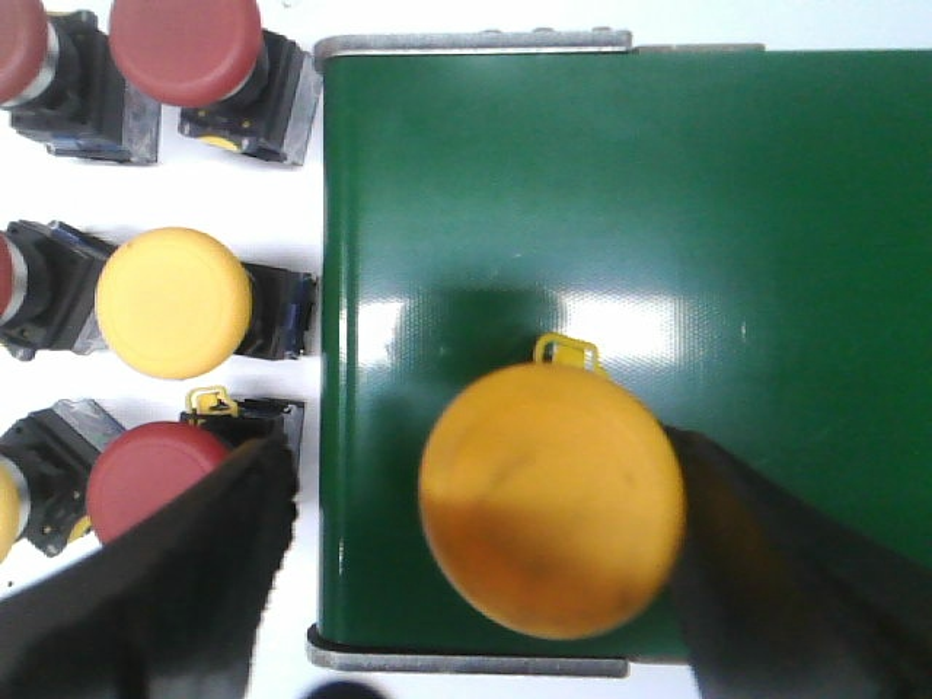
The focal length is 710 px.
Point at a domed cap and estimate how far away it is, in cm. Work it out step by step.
Location: (552, 500)
Edge pixels: (463, 392), (644, 609)
Size in pixels = √((644 − 463)² + (609 − 392)²) = 283 px
Actual size ≈ 4.3 cm
Depth = focal length × actual size ÷ size in pixels = 710 × 4.3 ÷ 283 = 10.8 cm
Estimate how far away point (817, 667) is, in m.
0.073
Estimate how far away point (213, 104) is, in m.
0.202
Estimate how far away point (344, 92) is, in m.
0.183
